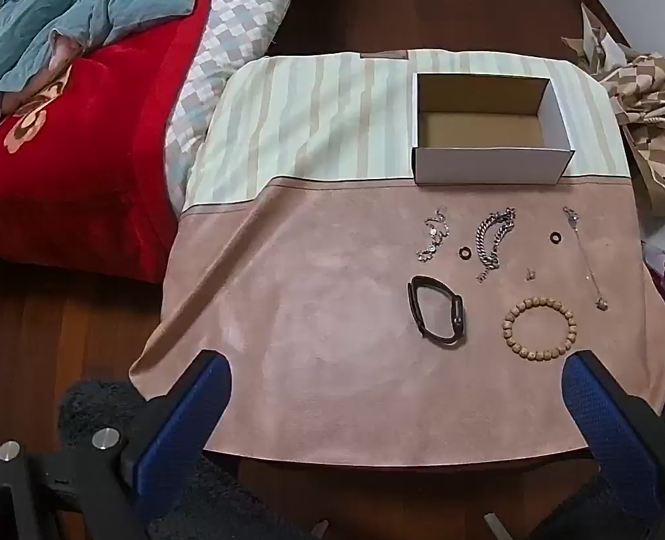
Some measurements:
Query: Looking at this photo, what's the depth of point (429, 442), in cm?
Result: roughly 35.8 cm
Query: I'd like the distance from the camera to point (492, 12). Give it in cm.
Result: roughly 117.4 cm
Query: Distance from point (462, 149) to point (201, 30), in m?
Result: roughly 0.542 m
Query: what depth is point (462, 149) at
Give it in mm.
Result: roughly 389 mm
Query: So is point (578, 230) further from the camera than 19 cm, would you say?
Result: yes
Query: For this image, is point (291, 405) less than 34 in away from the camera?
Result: yes
